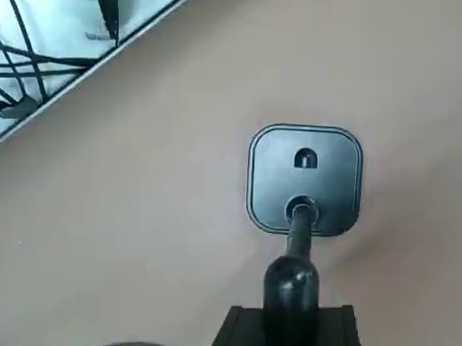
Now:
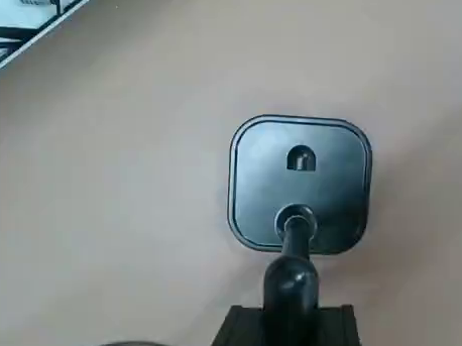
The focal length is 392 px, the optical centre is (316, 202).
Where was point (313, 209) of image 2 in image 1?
[315, 199]
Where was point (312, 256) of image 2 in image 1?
[314, 241]
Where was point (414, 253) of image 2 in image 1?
[398, 237]
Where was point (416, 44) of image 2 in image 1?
[398, 67]
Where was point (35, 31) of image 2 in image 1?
[97, 60]
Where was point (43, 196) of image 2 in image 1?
[99, 189]
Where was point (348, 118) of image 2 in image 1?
[343, 126]
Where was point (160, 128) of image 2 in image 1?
[193, 135]
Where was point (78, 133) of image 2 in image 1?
[128, 139]
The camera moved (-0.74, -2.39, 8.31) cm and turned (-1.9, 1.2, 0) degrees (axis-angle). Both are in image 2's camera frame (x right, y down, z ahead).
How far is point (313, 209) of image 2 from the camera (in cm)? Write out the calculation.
Same point in image 1: (315, 199)
Lens distortion: small
Without the rotation = (315, 199) rotated by (1.9, -1.2, 0) degrees = (307, 186)
Disparity in y = 186 − 209 = -23 px
Pixels from centre = 186 − 202 = -16 px
Depth = (focal length × move down − pixels from centre × move ahead) / disparity = (392 × (-2.39) − (-16) × 8.31) / (-23) = (-936.88 − (-132.96)) / (-23) = -803.92 / (-23) = 35.0 cm
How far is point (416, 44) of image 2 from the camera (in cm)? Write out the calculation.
Same point in image 1: (398, 67)
Lens distortion: small
Without the rotation = (398, 67) rotated by (1.9, -1.2, 0) degrees = (390, 53)
Disparity in x = 390 − 416 = -26 px
Pixels from centre = 390 − 316 = 74 px
Depth = (focal length × move right − pixels from centre × move ahead) / disparity = (392 × (-0.74) − 74 × 8.31) / (-26) = (-290.08 − 614.94) / (-26) = -905.02 / (-26) = 34.8 cm
